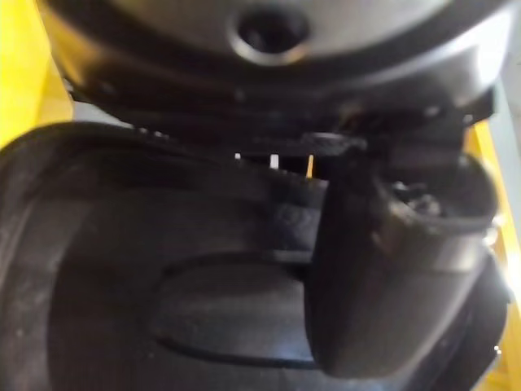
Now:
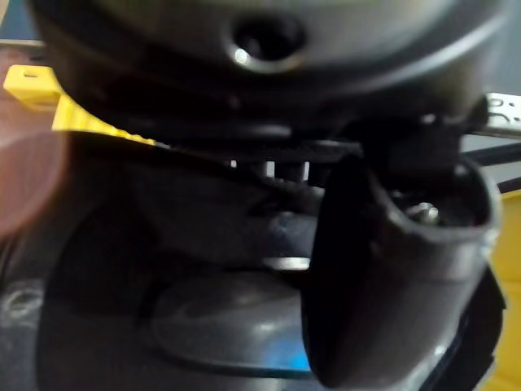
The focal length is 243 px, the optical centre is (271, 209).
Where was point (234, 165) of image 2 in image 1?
moved
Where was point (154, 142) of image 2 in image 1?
moved
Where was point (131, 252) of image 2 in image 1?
moved
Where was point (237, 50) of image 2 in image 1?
moved
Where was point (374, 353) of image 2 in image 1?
on the gripper
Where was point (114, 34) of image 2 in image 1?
on the gripper
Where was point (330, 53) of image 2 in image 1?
moved
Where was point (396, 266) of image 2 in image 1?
on the gripper
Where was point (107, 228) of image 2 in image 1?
moved
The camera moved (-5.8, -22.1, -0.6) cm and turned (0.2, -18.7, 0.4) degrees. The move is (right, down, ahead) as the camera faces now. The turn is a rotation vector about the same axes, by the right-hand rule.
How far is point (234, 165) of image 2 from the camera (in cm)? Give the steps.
Match in image 1: it moved, so can't triangulate
Estimated depth: about 9.2 cm
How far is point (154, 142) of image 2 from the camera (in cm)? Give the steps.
Match in image 1: it moved, so can't triangulate
Estimated depth: about 8.2 cm
